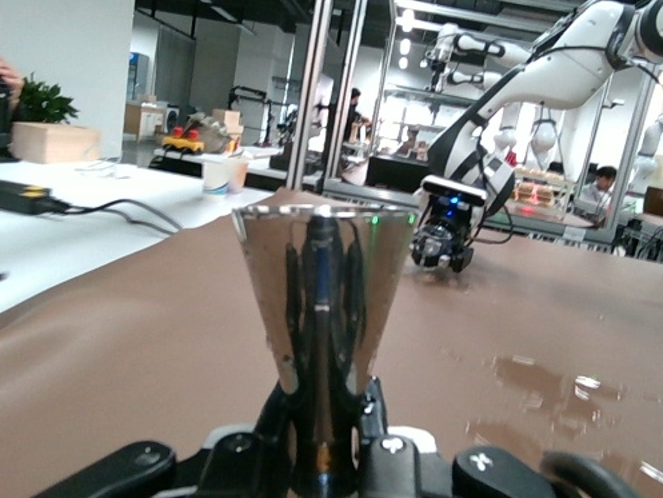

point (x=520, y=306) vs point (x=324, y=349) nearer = point (x=324, y=349)
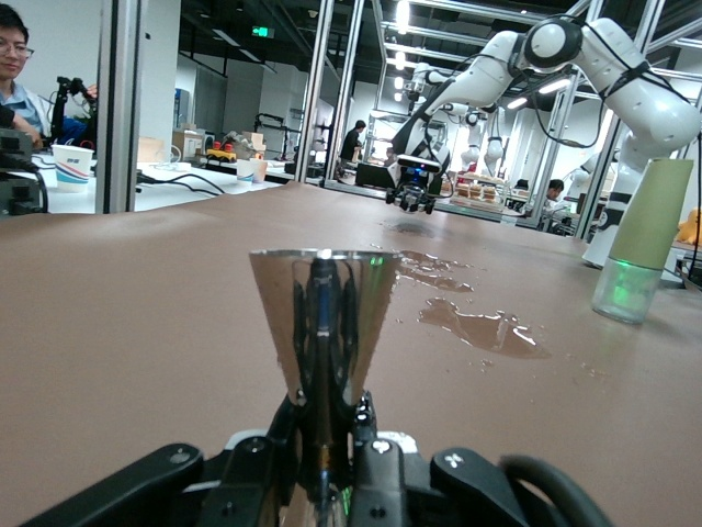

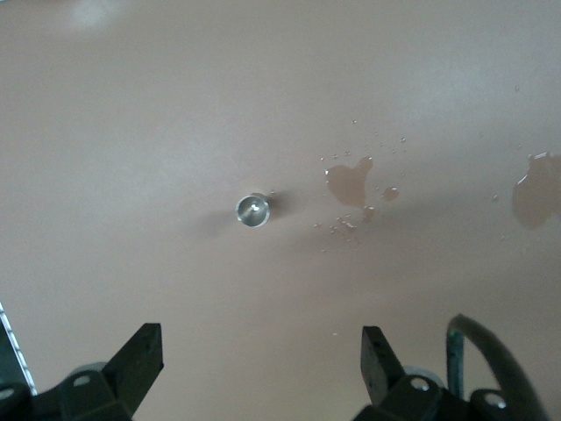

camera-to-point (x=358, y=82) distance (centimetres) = 60.2
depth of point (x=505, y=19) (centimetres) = 59.3
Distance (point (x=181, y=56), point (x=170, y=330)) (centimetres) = 50.7
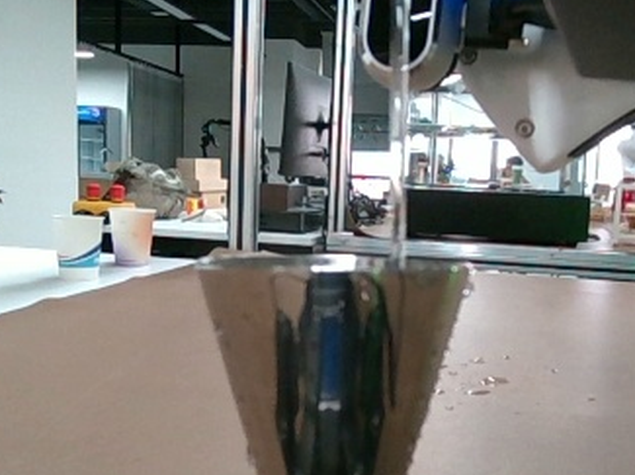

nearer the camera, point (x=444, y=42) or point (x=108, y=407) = point (x=444, y=42)
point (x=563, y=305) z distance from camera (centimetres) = 92.2
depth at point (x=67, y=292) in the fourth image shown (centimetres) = 92.2
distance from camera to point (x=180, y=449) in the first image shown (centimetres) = 32.9
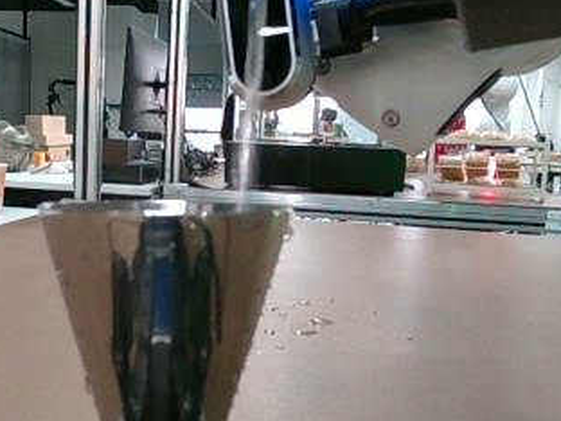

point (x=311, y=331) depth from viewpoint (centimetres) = 54.4
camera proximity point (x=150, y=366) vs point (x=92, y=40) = point (x=150, y=366)
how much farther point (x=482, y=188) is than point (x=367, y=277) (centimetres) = 136.7
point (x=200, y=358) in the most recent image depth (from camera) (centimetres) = 10.4
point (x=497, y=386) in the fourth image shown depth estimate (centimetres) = 53.9
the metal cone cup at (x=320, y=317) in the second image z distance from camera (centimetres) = 10.3
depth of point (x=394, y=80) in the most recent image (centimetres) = 24.2
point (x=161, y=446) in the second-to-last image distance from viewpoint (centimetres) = 40.5
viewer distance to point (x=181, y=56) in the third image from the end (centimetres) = 59.1
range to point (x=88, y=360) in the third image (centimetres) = 66.2
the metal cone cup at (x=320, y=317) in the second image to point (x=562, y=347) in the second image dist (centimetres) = 44.2
